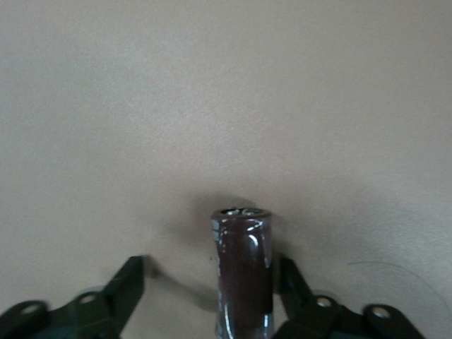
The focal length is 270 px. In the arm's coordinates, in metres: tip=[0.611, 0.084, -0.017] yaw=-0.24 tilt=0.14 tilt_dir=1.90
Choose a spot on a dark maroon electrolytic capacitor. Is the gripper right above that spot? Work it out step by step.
Dark maroon electrolytic capacitor: pixel (244, 276)
Going straight down, the gripper lands at: (211, 275)
Gap right in the image ≈ 0.021 m
Gap up in the image ≈ 0.014 m
Image right, in the arm's axes = (cos(yaw), sin(yaw)) = (cos(-0.24), sin(-0.24)) = (0.971, -0.238)
Image up, in the arm's axes = (-sin(yaw), cos(yaw)) = (0.238, 0.971)
Move = gap right × image right + gap up × image up = 0.021 × (0.971, -0.238) + 0.014 × (0.238, 0.971) = (0.024, 0.009) m
Goal = tip + move = (0.611, 0.084) + (0.024, 0.009) = (0.635, 0.093) m
Length of the move = √(0.024² + 0.009²) = 0.026 m
Lined up (within 0.02 m)? 0.026 ≥ 0.02, so no
